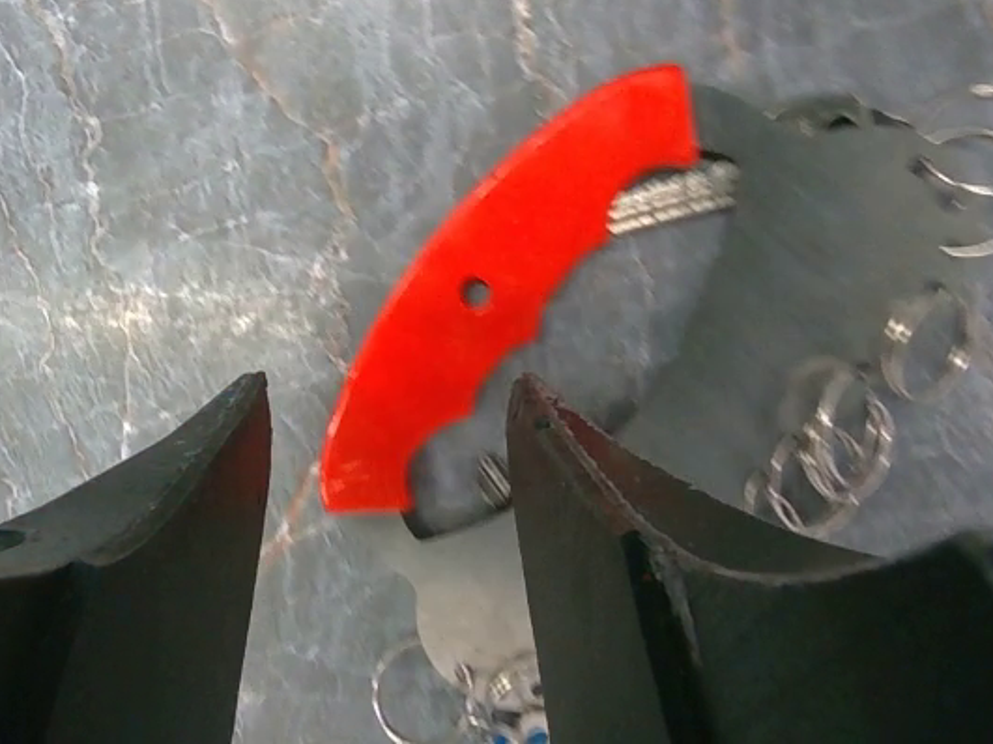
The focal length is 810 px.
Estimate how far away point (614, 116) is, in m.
0.16
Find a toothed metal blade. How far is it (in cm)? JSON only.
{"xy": [674, 197], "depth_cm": 16.3}
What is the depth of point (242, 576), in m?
0.12
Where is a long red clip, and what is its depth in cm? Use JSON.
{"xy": [505, 277], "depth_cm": 16.6}
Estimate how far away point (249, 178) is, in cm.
17.4
